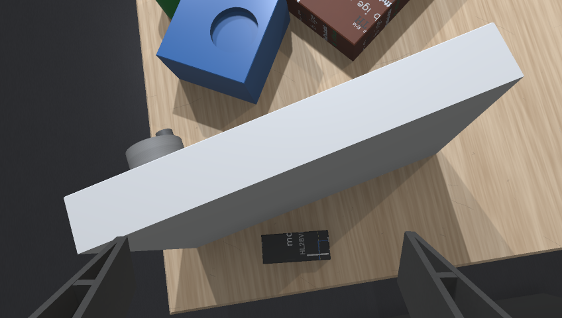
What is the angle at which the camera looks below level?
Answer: 76°
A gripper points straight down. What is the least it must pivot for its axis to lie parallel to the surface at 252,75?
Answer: 0°
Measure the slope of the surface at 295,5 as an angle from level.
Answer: 90°
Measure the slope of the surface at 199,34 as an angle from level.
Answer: 0°
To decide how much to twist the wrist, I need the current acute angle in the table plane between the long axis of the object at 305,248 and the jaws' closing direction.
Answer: 3°
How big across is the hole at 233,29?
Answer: 0.04 meters
